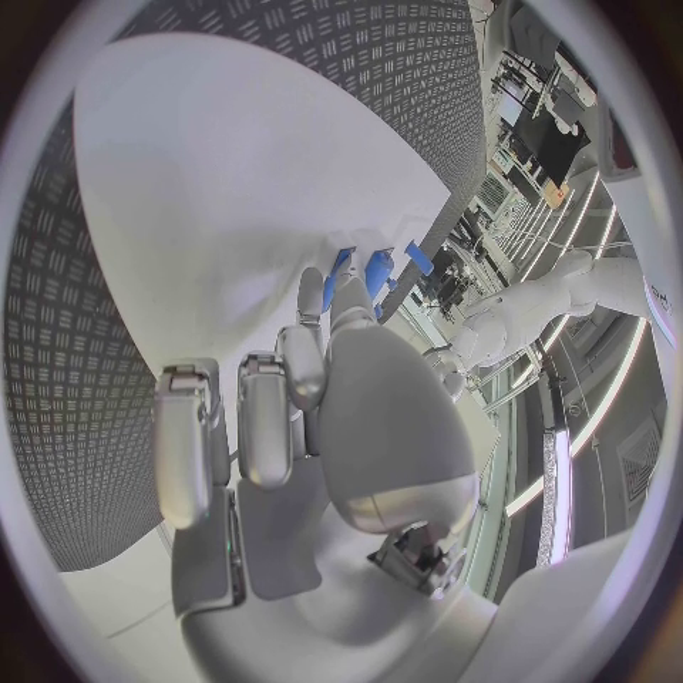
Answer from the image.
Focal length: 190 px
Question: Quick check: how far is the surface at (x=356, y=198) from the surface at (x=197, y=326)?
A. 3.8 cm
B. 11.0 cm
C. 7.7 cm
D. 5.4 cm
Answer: B

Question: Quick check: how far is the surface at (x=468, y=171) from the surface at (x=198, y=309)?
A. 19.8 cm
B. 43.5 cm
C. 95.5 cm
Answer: B

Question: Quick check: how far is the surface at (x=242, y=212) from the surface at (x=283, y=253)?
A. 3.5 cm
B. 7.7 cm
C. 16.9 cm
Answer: A

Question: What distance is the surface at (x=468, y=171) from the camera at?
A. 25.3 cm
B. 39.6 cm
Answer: A

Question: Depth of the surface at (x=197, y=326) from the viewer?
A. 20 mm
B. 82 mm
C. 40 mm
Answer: B

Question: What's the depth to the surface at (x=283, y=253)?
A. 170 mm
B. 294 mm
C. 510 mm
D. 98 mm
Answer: D

